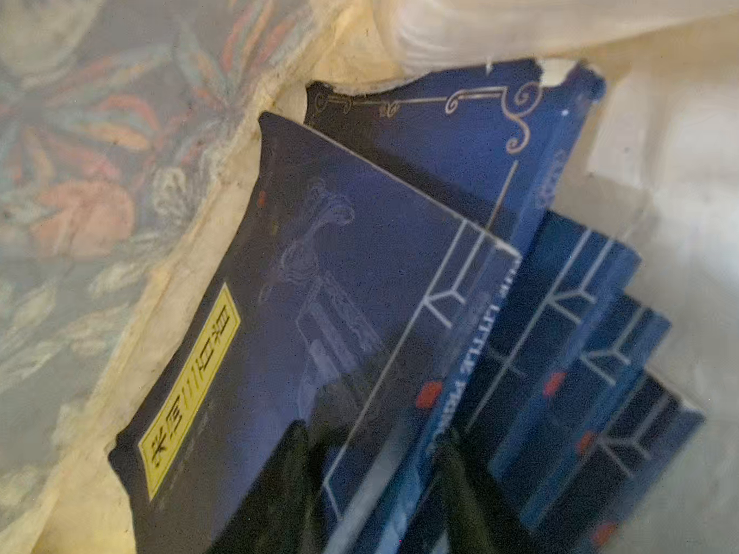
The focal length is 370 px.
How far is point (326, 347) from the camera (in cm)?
9.5
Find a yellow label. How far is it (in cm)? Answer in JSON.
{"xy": [170, 427], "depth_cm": 13.5}
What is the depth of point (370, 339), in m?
0.087
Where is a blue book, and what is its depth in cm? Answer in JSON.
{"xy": [358, 282], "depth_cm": 9.4}
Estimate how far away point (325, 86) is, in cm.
14.1
